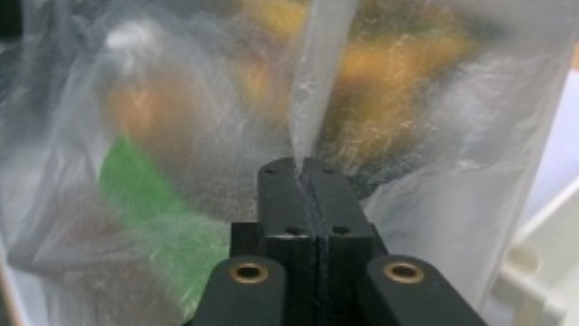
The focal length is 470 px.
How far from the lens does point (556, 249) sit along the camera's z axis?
0.253 m

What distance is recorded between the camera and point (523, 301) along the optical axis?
201 mm

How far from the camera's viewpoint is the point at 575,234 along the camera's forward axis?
262 mm

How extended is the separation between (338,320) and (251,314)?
0.025 meters

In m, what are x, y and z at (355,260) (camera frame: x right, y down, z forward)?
(0.011, 0.016, 0.080)

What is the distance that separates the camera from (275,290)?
0.216ft

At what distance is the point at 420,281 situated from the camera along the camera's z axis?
0.070 metres

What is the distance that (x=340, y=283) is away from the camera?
80mm

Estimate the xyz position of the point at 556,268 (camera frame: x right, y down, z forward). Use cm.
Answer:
(14.6, 5.8, 26.8)

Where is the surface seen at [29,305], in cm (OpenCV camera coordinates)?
(-16.8, 9.2, 28.9)

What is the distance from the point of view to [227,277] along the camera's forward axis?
0.225 ft

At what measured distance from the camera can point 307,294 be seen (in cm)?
8.0

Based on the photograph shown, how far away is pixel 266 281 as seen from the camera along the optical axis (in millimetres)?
68
